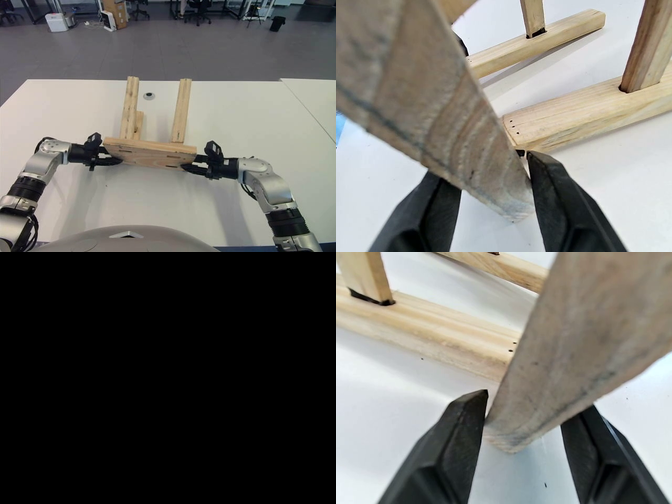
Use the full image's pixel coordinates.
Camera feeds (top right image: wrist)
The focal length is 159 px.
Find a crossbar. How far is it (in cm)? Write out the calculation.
Location: (531, 15)
Opposite edges: (523, 19), (543, 16)
Apparent size = sqrt((543 - 523)^2 + (19 - 16)^2) = 20 px
Real size: about 2.8 cm
Depth = focal length * real size / apparent size = 159 * 2.8 / 20 = 22.3 cm
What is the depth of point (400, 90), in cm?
4.8
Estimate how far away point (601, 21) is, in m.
0.229
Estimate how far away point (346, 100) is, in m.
0.043
